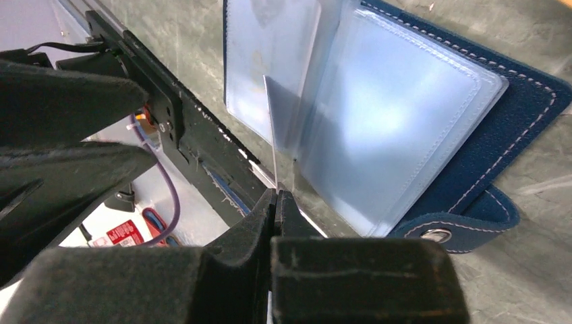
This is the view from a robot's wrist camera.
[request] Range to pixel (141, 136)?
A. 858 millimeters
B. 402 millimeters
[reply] B.
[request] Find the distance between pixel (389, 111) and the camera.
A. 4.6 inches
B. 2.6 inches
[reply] A.
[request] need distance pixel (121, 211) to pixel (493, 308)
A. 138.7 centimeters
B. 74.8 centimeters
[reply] B.
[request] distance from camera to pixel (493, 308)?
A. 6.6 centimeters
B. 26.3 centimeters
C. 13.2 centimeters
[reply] C.
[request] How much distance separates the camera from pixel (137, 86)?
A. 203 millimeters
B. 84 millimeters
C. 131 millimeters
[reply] C.
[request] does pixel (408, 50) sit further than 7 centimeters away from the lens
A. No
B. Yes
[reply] B.
